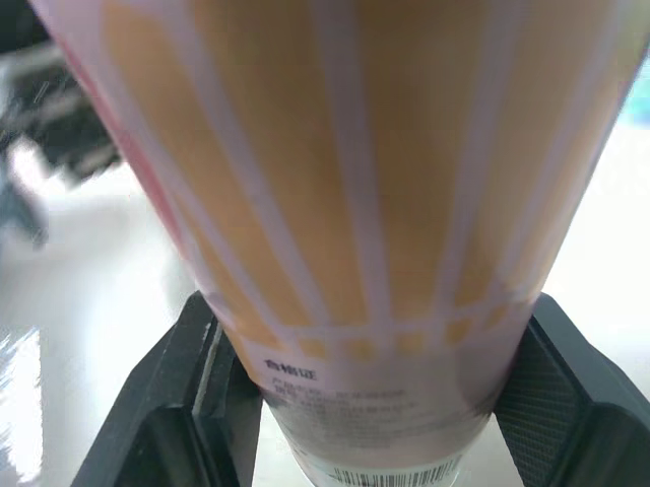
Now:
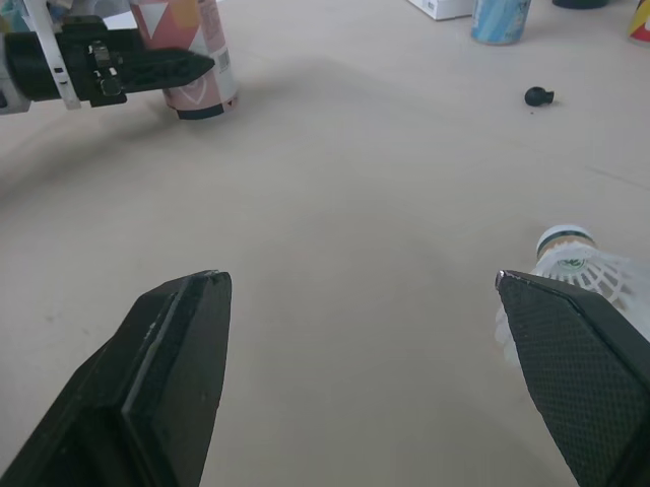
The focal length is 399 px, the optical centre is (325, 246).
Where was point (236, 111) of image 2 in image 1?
hidden
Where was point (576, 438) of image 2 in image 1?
on the gripper
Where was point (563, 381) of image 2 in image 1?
on the gripper
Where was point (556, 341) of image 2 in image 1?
on the gripper
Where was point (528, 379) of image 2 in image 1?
on the gripper
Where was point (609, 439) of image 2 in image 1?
on the gripper
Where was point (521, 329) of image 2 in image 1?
on the gripper
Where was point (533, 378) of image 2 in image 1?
on the gripper
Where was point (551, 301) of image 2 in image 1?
on the gripper
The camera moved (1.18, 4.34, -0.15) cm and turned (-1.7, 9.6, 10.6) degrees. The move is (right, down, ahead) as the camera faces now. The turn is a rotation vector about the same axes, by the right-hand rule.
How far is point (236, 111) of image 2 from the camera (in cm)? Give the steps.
Match in image 1: hidden, so can't triangulate
Depth ≈ 34.7 cm
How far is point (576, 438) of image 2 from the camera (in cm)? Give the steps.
Match in image 1: it moves with the camera, so can't triangulate
Depth ≈ 7.0 cm
